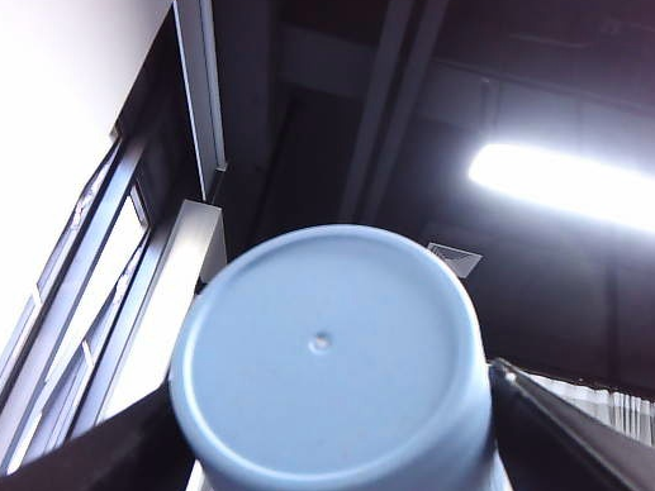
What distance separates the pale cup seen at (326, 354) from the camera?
Approx. 3.9 inches.
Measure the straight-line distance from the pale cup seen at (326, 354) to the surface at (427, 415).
Approx. 0.8 inches.
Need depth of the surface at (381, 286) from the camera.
Approx. 4.2 inches.
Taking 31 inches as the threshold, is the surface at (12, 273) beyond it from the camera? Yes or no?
Yes.
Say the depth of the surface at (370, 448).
Approx. 3.4 inches.
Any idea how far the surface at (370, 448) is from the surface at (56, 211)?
Approx. 65.0 inches.
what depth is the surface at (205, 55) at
Approx. 107.7 inches.
